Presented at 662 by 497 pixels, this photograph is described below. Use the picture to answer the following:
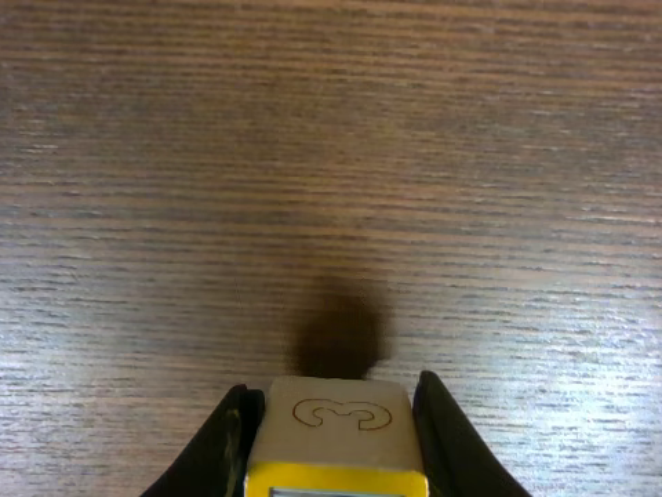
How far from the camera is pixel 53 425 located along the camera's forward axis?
114 millimetres

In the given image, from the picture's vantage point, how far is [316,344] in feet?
0.353

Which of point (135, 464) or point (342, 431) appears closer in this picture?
point (342, 431)

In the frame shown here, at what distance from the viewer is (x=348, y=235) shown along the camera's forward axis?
0.329 ft

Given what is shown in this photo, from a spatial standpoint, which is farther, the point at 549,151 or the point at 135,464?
the point at 135,464

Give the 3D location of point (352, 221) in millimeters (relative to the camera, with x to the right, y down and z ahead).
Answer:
(5, -6, 100)

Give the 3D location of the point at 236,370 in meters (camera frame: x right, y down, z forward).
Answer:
(-0.023, 0.030, 0.109)

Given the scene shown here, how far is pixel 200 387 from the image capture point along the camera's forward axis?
11.1cm

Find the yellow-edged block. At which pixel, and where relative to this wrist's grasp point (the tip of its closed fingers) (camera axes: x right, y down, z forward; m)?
[330,431], offset (0.002, -0.001, -0.015)

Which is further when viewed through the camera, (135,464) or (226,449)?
(135,464)

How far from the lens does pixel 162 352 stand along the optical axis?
0.108 meters

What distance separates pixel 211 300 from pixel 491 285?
0.065m

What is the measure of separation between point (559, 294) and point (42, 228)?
120 millimetres

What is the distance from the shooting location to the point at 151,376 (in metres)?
0.110

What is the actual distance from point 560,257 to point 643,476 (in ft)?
0.224

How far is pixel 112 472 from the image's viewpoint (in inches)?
4.63

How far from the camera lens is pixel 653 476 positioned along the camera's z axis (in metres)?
0.119

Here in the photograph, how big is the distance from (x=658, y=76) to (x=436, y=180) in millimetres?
49
